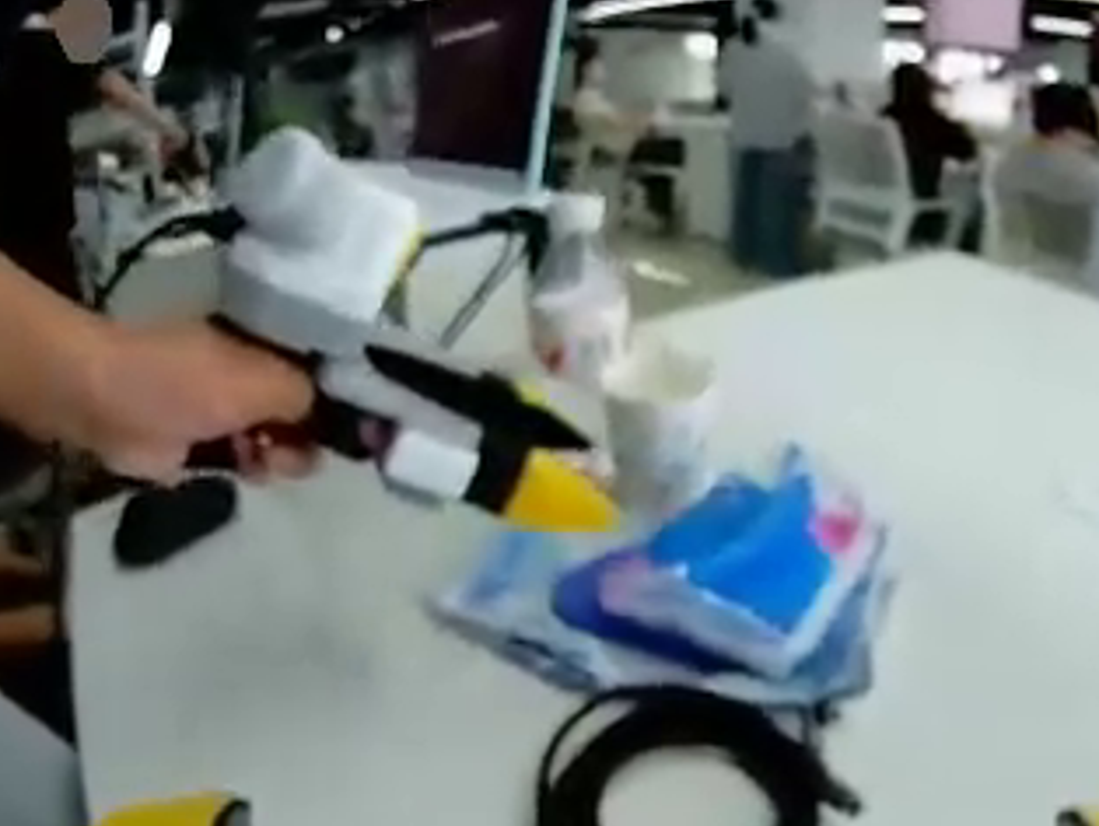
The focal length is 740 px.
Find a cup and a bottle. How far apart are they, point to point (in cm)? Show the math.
Cup: at (649, 442), depth ≈ 41.4 cm
Bottle: at (579, 299), depth ≈ 44.2 cm
Offset in the image plane ≈ 9.9 cm
Depth offset = 44.2 - 41.4 = 2.8 cm
Distance = √(offset in the image plane² + depth offset²) = √(9.9² + 2.8²) = 10.3 cm
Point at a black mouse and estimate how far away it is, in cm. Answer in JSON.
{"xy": [166, 519], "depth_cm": 42.2}
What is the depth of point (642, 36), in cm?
439.8
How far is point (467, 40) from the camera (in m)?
0.670
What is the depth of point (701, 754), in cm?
29.0
